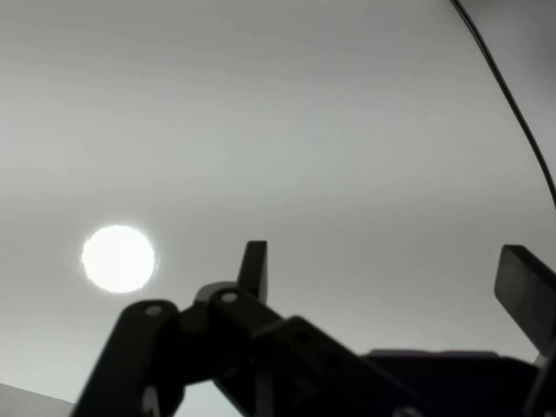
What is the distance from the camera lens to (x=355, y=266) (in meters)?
0.413

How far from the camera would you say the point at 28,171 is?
15.84 inches

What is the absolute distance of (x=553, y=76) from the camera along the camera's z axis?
34.9 centimetres

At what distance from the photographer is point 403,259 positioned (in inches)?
16.08

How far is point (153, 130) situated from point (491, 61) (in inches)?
11.65

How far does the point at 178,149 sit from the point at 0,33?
0.167 metres

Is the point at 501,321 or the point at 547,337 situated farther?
the point at 501,321

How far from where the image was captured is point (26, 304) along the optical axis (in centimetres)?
44.4

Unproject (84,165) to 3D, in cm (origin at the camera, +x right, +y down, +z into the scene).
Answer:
(-17.3, -3.9, 39.7)

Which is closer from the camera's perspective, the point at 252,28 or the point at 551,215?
the point at 252,28

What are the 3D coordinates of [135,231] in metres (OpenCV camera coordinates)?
(-0.135, 0.022, 0.414)

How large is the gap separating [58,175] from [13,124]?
5.5cm

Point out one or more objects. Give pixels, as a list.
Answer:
- cable [533,144]

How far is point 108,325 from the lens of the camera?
0.447m

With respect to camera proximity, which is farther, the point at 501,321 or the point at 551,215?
the point at 501,321

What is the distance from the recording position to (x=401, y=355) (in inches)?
3.71

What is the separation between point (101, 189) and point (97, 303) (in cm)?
12.0

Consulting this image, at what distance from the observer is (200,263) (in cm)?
42.1
